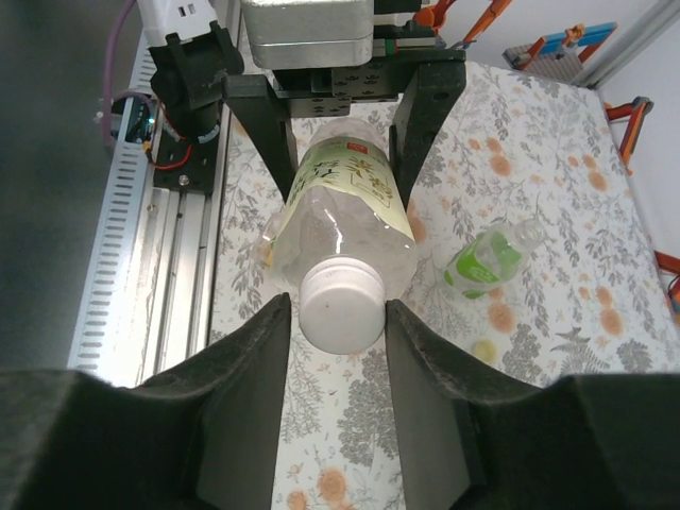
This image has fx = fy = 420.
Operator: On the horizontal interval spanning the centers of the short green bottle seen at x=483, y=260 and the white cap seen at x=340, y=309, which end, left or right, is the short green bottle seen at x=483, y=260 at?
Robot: right
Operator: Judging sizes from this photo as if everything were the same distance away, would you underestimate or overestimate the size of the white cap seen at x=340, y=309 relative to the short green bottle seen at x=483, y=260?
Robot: overestimate
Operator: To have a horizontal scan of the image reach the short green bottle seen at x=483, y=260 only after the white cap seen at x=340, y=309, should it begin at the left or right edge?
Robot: left
